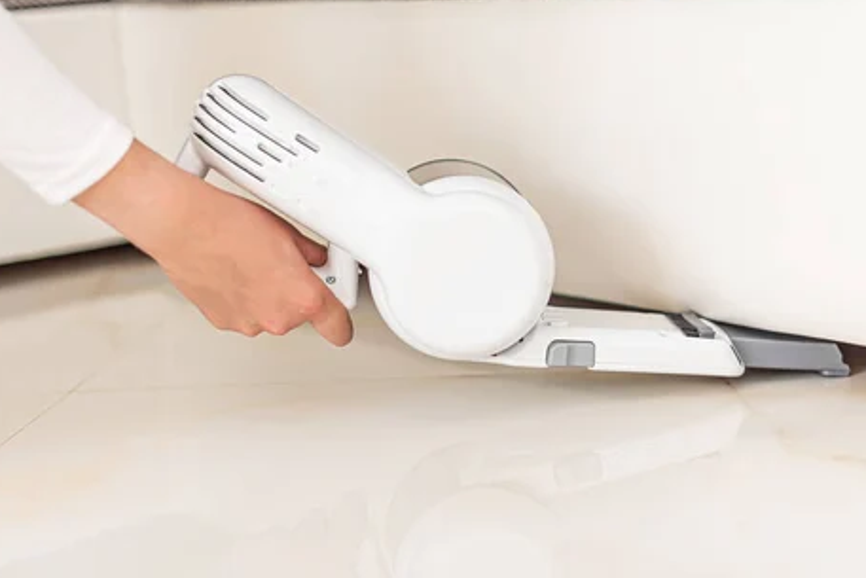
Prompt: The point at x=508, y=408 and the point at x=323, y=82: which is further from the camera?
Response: The point at x=323, y=82 is deeper.

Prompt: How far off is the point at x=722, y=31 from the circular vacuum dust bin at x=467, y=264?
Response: Somewhere around 23 centimetres.

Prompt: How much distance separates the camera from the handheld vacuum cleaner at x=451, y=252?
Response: Estimated at 132 centimetres.

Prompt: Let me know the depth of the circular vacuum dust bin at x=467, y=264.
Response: About 132 centimetres from the camera.

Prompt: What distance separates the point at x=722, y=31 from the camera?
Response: The camera is 134 centimetres from the point at x=722, y=31.

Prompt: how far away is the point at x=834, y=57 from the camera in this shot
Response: I'd estimate 129 centimetres.

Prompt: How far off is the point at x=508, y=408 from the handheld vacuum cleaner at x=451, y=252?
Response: Estimated: 13 centimetres.

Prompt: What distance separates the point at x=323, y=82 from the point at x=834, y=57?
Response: Around 50 centimetres.

